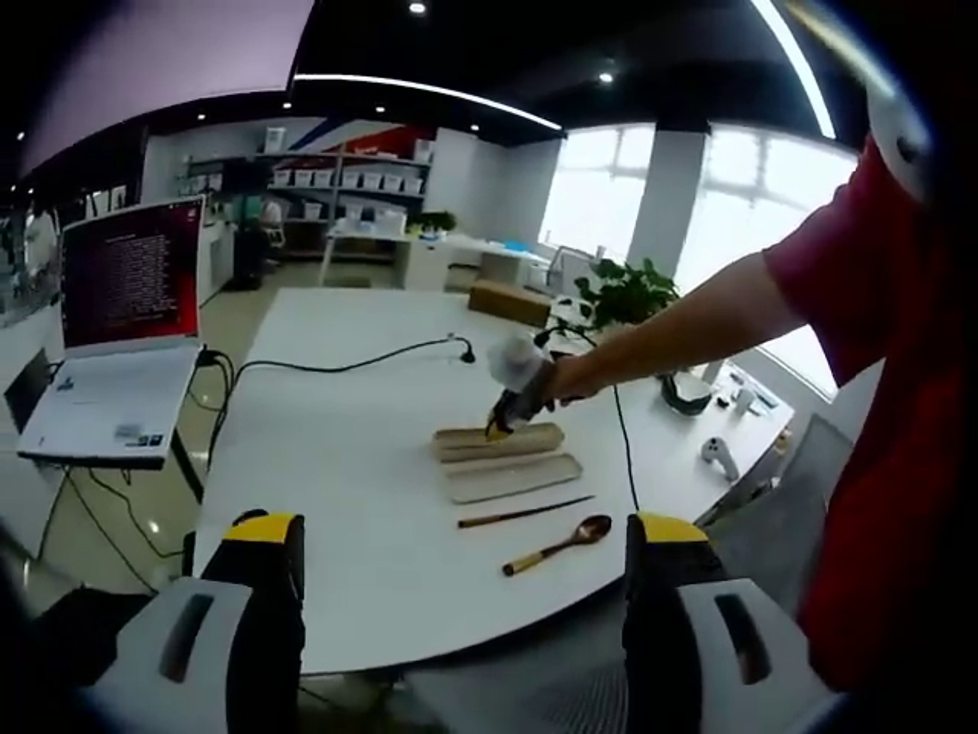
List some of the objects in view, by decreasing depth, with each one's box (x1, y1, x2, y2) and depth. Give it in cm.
1. white storage bin: [382, 174, 403, 193], 467.1 cm
2. white storage bin: [362, 173, 382, 191], 454.7 cm
3. white storage bin: [313, 170, 333, 188], 426.9 cm
4. white storage bin: [295, 170, 313, 188], 416.1 cm
5. white storage bin: [263, 127, 286, 153], 376.0 cm
6. gray office chair: [546, 246, 599, 297], 350.7 cm
7. brown cardboard box: [468, 280, 550, 327], 114.2 cm
8. green potted plant: [575, 258, 678, 333], 105.1 cm
9. white game controller: [700, 437, 740, 482], 59.8 cm
10. beige rectangular tray: [432, 422, 564, 463], 50.7 cm
11. beige rectangular tray: [443, 453, 582, 503], 45.7 cm
12. wooden spoon: [503, 515, 613, 576], 39.6 cm

